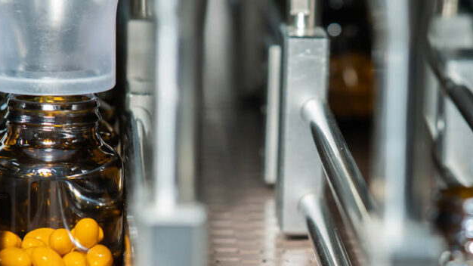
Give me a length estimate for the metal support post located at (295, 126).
0.110 m
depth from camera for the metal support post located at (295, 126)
0.846 m
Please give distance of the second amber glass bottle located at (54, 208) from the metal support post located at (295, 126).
0.187 m
